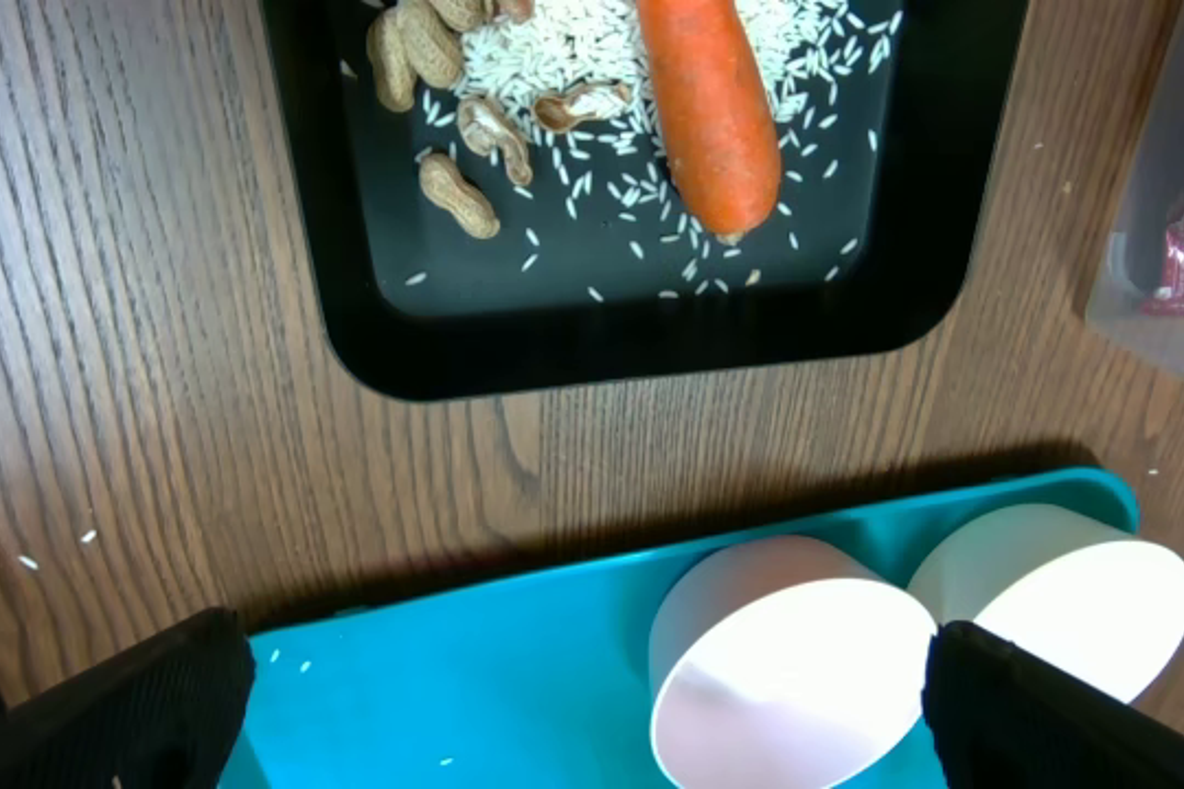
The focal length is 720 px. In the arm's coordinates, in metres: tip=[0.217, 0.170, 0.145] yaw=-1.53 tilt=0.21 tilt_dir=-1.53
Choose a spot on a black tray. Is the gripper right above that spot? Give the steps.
Black tray: at (496, 329)
Where the gripper would land: (489, 298)
Error right in the picture ~ 0.002 m
Error up in the picture ~ -0.009 m
Picture right, in the arm's axes = (cos(yaw), sin(yaw)) = (cos(-1.53), sin(-1.53)) = (0.041, -0.999)
Picture up, in the arm's axes = (-sin(yaw), cos(yaw)) = (0.999, 0.041)
Move = error right * picture right + error up * picture up = 0.002 * (0.041, -0.999) + (-0.009) * (0.999, 0.041) = (-0.009, -0.002) m
Target = tip + move = (0.217, 0.170) + (-0.009, -0.002) = (0.208, 0.168) m
Distance to move = sqrt((-0.009)**2 + (-0.002)**2) = 0.009 m
Lined up (within 0.02 m)? 0.009 < 0.02, so yes
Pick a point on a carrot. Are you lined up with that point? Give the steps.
Carrot: at (711, 97)
Where the gripper would land: (489, 298)
Error right in the picture ~ 0.059 m
Error up in the picture ~ 0.062 m
Picture right, in the arm's axes = (cos(yaw), sin(yaw)) = (cos(-1.53), sin(-1.53)) = (0.041, -0.999)
Picture up, in the arm's axes = (-sin(yaw), cos(yaw)) = (0.999, 0.041)
Move = error right * picture right + error up * picture up = 0.059 * (0.041, -0.999) + 0.062 * (0.999, 0.041) = (0.064, -0.056) m
Target = tip + move = (0.217, 0.170) + (0.064, -0.056) = (0.281, 0.114) m
Distance to move = sqrt(0.064**2 + (-0.056)**2) = 0.085 m
Lined up (within 0.02 m)? 0.085 >= 0.02, so no
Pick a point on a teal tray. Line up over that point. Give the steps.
Teal tray: at (468, 687)
Where the gripper would land: (489, 298)
Error right in the picture ~ -0.019 m
Error up in the picture ~ -0.171 m
Picture right, in the arm's axes = (cos(yaw), sin(yaw)) = (cos(-1.53), sin(-1.53)) = (0.041, -0.999)
Picture up, in the arm's axes = (-sin(yaw), cos(yaw)) = (0.999, 0.041)
Move = error right * picture right + error up * picture up = -0.019 * (0.041, -0.999) + (-0.171) * (0.999, 0.041) = (-0.172, 0.012) m
Target = tip + move = (0.217, 0.170) + (-0.172, 0.012) = (0.045, 0.182) m
Distance to move = sqrt((-0.172)**2 + 0.012**2) = 0.172 m
Lined up to begin with (within 0.02 m)? 0.172 >= 0.02, so no
